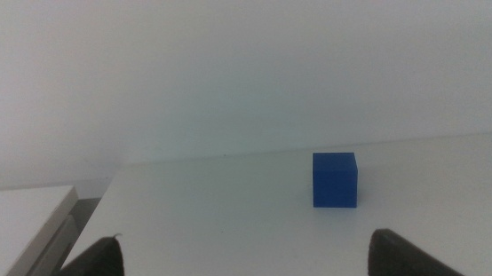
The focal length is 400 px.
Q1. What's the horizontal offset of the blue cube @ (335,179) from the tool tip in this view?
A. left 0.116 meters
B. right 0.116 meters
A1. B. right 0.116 meters

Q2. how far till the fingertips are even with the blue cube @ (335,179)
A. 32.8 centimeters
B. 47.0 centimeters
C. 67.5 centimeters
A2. A. 32.8 centimeters

